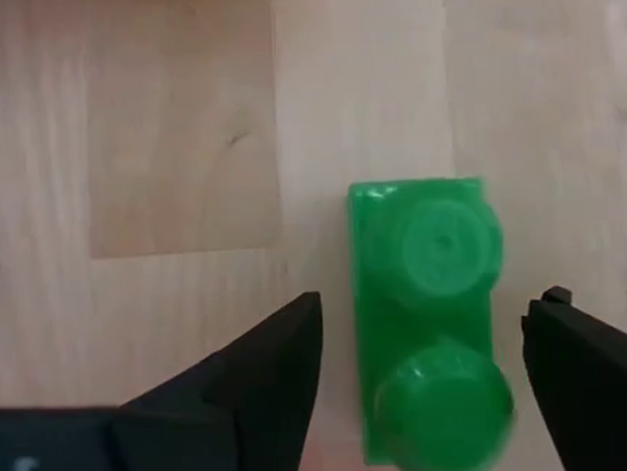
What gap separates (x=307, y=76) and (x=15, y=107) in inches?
2.88

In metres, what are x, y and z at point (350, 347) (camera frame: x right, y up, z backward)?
(0.010, -0.029, -0.122)

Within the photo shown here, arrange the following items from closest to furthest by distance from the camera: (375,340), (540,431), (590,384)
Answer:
(590,384)
(375,340)
(540,431)

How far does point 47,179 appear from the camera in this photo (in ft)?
0.415

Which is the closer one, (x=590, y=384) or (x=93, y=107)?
(x=590, y=384)

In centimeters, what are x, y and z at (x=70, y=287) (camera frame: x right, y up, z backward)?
(-5.9, -1.3, -12.5)

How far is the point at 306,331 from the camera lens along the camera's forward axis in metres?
0.089

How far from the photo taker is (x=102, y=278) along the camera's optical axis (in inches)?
4.93

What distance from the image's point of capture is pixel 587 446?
73 millimetres

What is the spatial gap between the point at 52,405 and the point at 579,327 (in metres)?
0.121

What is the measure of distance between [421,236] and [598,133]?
0.076 m

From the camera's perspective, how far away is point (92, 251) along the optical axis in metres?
0.125

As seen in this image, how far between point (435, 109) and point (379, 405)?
0.252 ft

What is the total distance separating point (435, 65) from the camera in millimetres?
125

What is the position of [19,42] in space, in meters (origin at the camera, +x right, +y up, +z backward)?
(-0.073, 0.049, -0.128)

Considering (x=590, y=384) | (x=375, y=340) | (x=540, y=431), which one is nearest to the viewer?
(x=590, y=384)

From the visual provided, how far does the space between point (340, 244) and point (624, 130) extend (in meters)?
0.085

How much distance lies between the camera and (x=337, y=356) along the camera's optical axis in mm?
122

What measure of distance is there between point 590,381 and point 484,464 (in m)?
0.025

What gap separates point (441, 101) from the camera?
12.4 centimetres

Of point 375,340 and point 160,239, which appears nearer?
point 375,340

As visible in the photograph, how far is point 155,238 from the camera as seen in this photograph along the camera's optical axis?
0.410 feet
